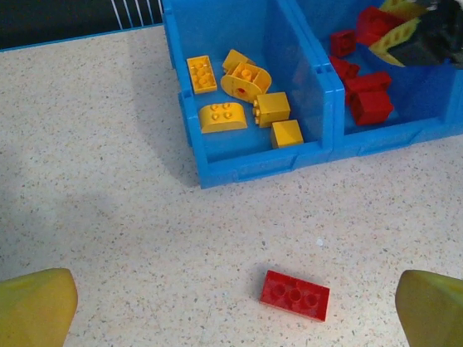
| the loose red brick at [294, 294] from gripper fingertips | 25.1 cm. |
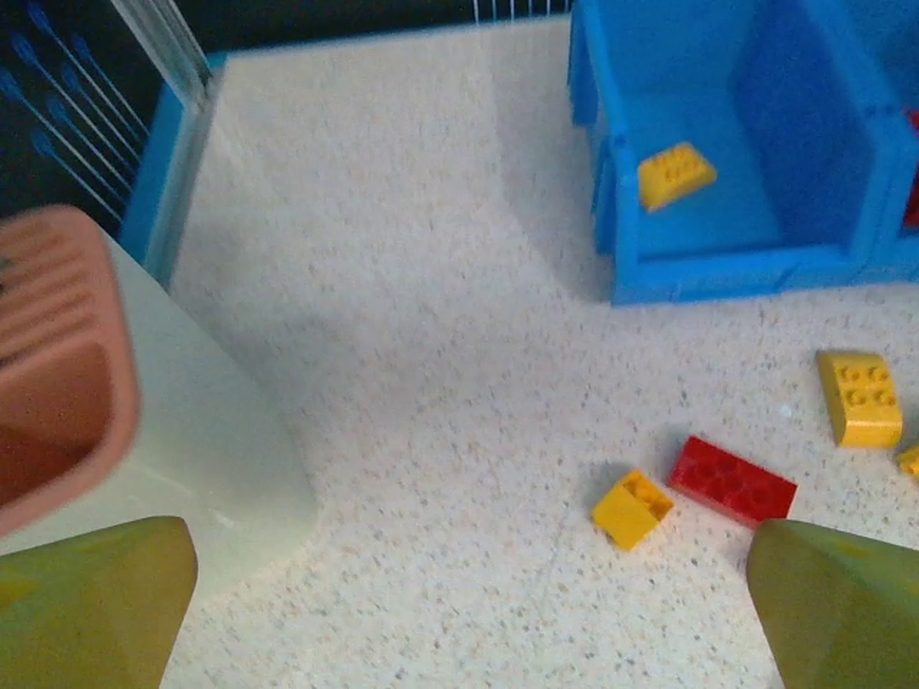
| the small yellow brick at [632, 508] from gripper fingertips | 25.5 cm. |
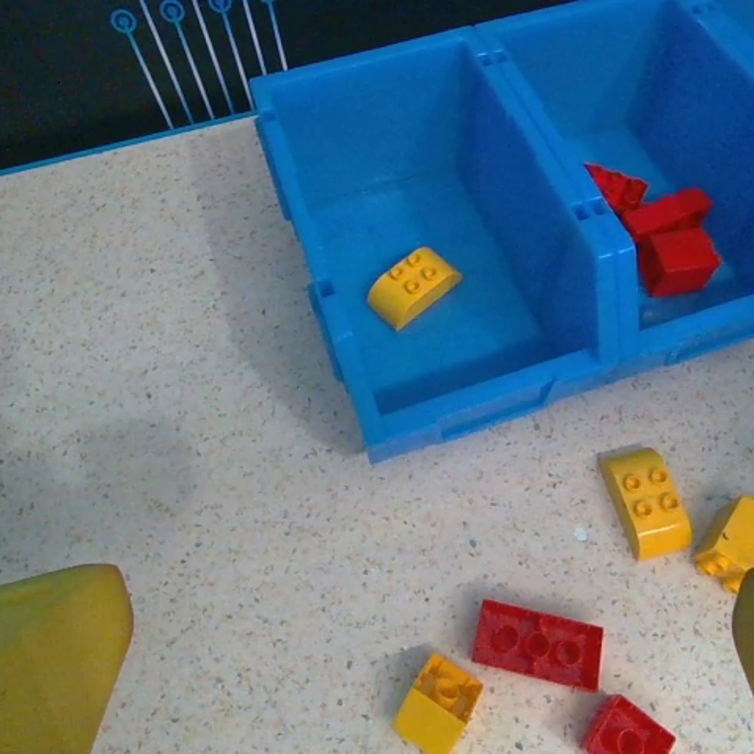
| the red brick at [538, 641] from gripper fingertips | 25.4 cm. |
